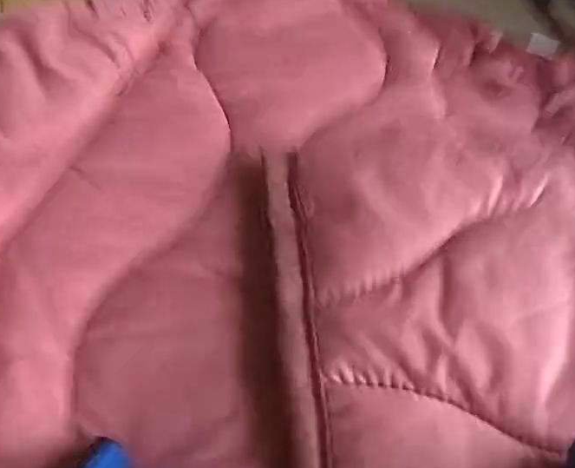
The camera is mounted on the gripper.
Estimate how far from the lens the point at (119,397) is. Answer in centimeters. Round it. Measured from the camera, the point at (119,397) is 12 centimeters away.
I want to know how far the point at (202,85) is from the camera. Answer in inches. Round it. Along the camera's viewing axis, the point at (202,85) is 7 inches out.
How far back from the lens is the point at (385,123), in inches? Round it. The point at (385,123) is at a depth of 8 inches.
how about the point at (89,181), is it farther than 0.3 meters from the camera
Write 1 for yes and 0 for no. 0
